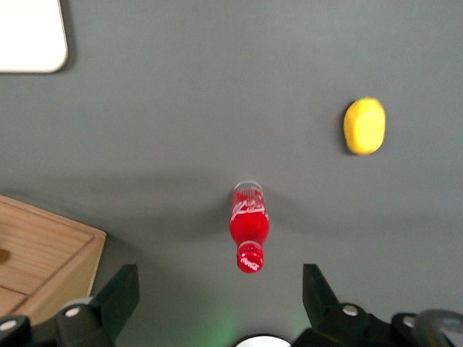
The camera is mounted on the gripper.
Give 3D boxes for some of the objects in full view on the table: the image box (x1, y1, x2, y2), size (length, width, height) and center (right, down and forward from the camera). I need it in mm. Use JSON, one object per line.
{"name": "red coca-cola bottle", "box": [229, 181, 270, 273], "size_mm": [48, 40, 182], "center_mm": [23, 56, 369]}
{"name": "yellow lemon", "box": [344, 98, 386, 155], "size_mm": [80, 51, 35], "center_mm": [191, -70, 407]}

